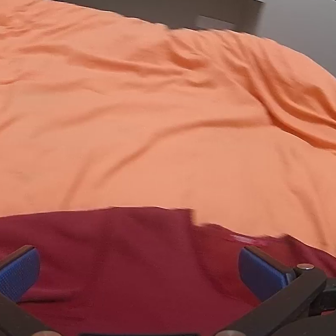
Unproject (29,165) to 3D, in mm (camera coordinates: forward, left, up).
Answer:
(417, 197, 3)

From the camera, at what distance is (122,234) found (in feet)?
1.101

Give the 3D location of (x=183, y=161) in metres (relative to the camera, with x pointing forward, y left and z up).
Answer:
(0.504, -0.025, 0.009)

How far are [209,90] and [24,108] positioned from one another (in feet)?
1.408

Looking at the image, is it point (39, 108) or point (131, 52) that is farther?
point (131, 52)

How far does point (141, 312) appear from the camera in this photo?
10.24 inches

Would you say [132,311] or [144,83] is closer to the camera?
[132,311]

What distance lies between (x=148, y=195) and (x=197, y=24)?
1.574 m

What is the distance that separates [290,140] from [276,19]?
1193 millimetres

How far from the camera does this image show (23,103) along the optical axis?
0.560 metres

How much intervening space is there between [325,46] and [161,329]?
1.804m

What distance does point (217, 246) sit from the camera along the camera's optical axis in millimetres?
361

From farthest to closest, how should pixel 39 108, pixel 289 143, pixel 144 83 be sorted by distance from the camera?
pixel 144 83
pixel 289 143
pixel 39 108

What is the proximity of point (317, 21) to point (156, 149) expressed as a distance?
1.523m

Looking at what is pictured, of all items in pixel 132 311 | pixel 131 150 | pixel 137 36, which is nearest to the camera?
pixel 132 311

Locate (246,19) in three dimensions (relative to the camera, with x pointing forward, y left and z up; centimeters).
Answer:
(163.4, -46.6, 85.4)

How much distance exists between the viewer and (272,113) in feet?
2.438

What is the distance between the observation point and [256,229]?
41.0cm

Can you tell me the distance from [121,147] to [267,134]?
0.345 m

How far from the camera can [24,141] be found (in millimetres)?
458

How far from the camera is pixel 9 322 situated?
60 mm

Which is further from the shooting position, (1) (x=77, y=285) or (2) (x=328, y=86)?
(2) (x=328, y=86)

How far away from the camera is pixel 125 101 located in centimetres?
62.5
